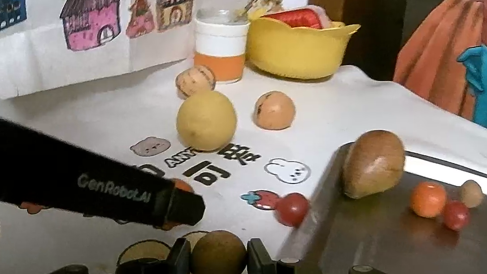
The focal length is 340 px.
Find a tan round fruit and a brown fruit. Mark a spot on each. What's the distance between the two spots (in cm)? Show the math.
Tan round fruit: at (206, 125), depth: about 29.5 cm
Brown fruit: at (375, 157), depth: about 24.8 cm
Gap in the image plane: about 14.0 cm
Depth gap = 29.5 - 24.8 = 4.7 cm
Distance = sqrt(gap in the image plane^2 + depth gap^2) = sqrt(14.0^2 + 4.7^2) = 14.8 cm
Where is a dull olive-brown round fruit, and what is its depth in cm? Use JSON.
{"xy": [218, 259], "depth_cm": 12.9}
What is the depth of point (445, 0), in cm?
59.9
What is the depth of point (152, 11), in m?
0.41
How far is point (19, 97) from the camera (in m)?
0.32
